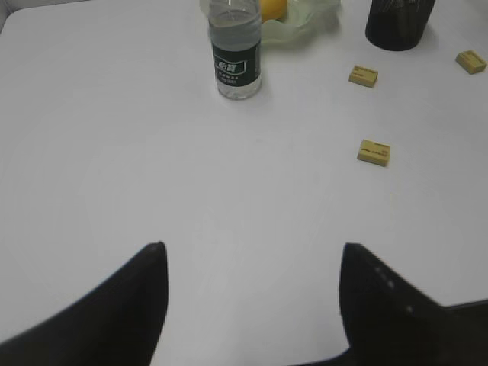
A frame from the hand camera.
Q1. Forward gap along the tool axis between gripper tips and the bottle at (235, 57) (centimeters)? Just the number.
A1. 34.8

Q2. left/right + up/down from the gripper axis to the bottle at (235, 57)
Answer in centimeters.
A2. 1.4 left, then 4.1 up

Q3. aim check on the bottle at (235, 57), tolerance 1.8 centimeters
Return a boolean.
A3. false

